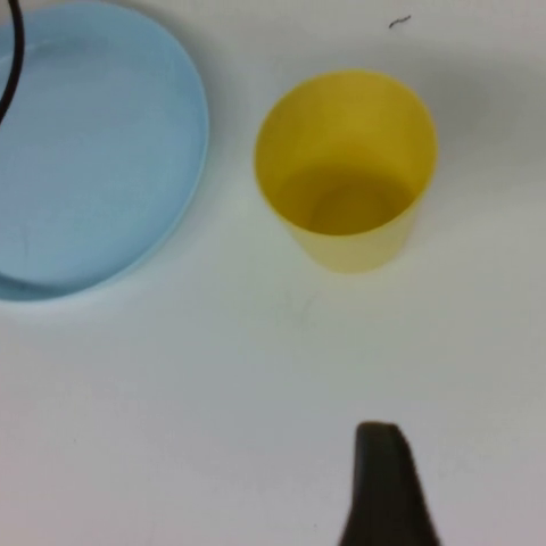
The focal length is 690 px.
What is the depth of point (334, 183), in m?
0.38
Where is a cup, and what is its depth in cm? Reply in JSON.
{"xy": [345, 156], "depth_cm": 36.4}
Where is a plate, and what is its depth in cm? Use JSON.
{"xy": [82, 182], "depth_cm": 41.5}
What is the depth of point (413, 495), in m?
0.09
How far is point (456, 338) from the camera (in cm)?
35.3
